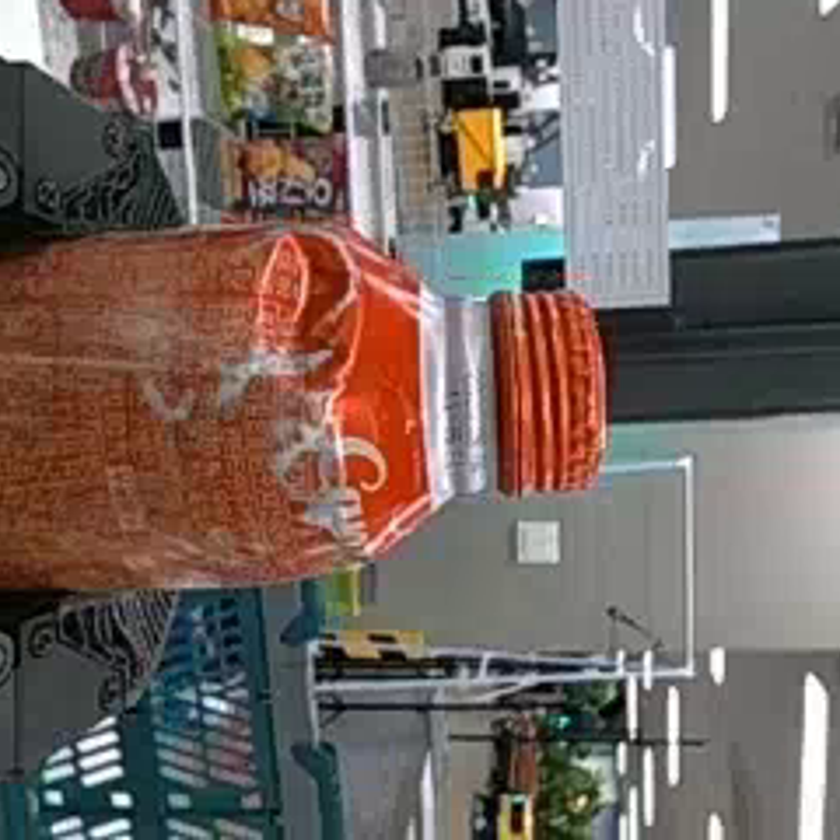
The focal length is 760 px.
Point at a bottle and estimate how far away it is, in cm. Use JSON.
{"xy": [120, 411], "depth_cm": 12.3}
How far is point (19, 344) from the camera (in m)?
0.127
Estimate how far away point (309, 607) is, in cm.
50.5
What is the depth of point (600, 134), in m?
1.401
